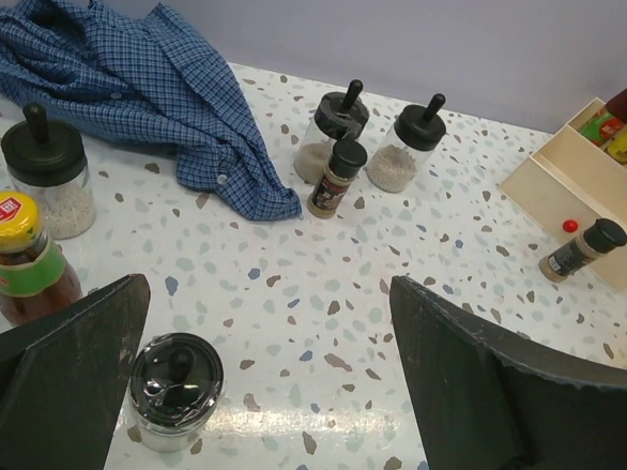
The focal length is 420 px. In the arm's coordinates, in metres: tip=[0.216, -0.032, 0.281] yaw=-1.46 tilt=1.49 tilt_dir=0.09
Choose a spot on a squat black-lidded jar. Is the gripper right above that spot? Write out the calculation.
Squat black-lidded jar: pixel (176, 390)
Spot straight below the gripper: (214, 399)
Gap right in the image ≈ -0.026 m
Gap up in the image ≈ 0.002 m
Image right, in the arm's axes = (cos(yaw), sin(yaw)) = (cos(-1.46), sin(-1.46)) = (0.111, -0.994)
Image up, in the arm's axes = (-sin(yaw), cos(yaw)) = (0.994, 0.111)
Move = gap right * image right + gap up * image up = -0.026 * (0.111, -0.994) + 0.002 * (0.994, 0.111) = (-0.001, 0.026) m
Goal = tip + move = (0.216, -0.032) + (-0.001, 0.026) = (0.215, -0.006) m
Distance to move = sqrt((-0.001)^2 + 0.026^2) = 0.026 m
Lined up (within 0.02 m)? 0.026 >= 0.02, so no
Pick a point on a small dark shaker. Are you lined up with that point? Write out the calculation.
Small dark shaker: pixel (336, 176)
Spot straight below the gripper: (214, 399)
Gap right in the image ≈ 0.114 m
Gap up in the image ≈ 0.252 m
Image right, in the arm's axes = (cos(yaw), sin(yaw)) = (cos(-1.46), sin(-1.46)) = (0.111, -0.994)
Image up, in the arm's axes = (-sin(yaw), cos(yaw)) = (0.994, 0.111)
Move = gap right * image right + gap up * image up = 0.114 * (0.111, -0.994) + 0.252 * (0.994, 0.111) = (0.263, -0.085) m
Goal = tip + move = (0.216, -0.032) + (0.263, -0.085) = (0.479, -0.117) m
Distance to move = sqrt(0.263^2 + (-0.085)^2) = 0.276 m
Lined up (within 0.02 m)? 0.276 >= 0.02, so no
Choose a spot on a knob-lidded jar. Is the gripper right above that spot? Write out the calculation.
Knob-lidded jar: pixel (44, 170)
Spot straight below the gripper: (214, 399)
Gap right in the image ≈ -0.159 m
Gap up in the image ≈ 0.168 m
Image right, in the arm's axes = (cos(yaw), sin(yaw)) = (cos(-1.46), sin(-1.46)) = (0.111, -0.994)
Image up, in the arm's axes = (-sin(yaw), cos(yaw)) = (0.994, 0.111)
Move = gap right * image right + gap up * image up = -0.159 * (0.111, -0.994) + 0.168 * (0.994, 0.111) = (0.149, 0.177) m
Goal = tip + move = (0.216, -0.032) + (0.149, 0.177) = (0.365, 0.145) m
Distance to move = sqrt(0.149^2 + 0.177^2) = 0.231 m
Lined up (within 0.02 m)? 0.231 >= 0.02, so no
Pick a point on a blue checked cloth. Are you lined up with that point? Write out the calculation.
Blue checked cloth: pixel (146, 85)
Spot straight below the gripper: (214, 399)
Gap right in the image ≈ -0.114 m
Gap up in the image ≈ 0.350 m
Image right, in the arm's axes = (cos(yaw), sin(yaw)) = (cos(-1.46), sin(-1.46)) = (0.111, -0.994)
Image up, in the arm's axes = (-sin(yaw), cos(yaw)) = (0.994, 0.111)
Move = gap right * image right + gap up * image up = -0.114 * (0.111, -0.994) + 0.350 * (0.994, 0.111) = (0.335, 0.152) m
Goal = tip + move = (0.216, -0.032) + (0.335, 0.152) = (0.551, 0.120) m
Distance to move = sqrt(0.335^2 + 0.152^2) = 0.368 m
Lined up (within 0.02 m)? 0.368 >= 0.02, so no
